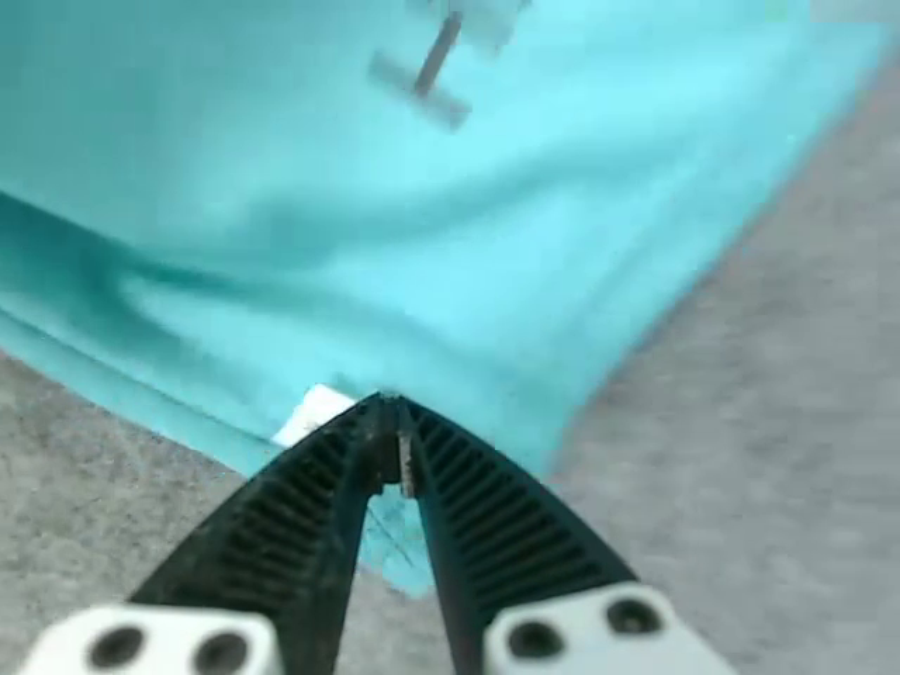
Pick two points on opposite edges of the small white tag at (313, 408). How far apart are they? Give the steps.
Real span ≈ 1.9 cm
Edge pixels: (274, 434), (338, 393)
Span in pixels = √((338 - 274)² + (434 - 393)²) = 76 px
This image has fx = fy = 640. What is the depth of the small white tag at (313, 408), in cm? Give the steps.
Distance from the camera = focal length · real span / span in pixels = 640 · 1.9 / 76 = 16.0 cm
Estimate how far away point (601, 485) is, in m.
0.17
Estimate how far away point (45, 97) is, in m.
0.13
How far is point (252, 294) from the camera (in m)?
0.14
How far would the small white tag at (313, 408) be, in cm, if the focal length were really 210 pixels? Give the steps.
Distance from the camera = focal length · real span / span in pixels = 210 · 1.9 / 76 = 5.2 cm
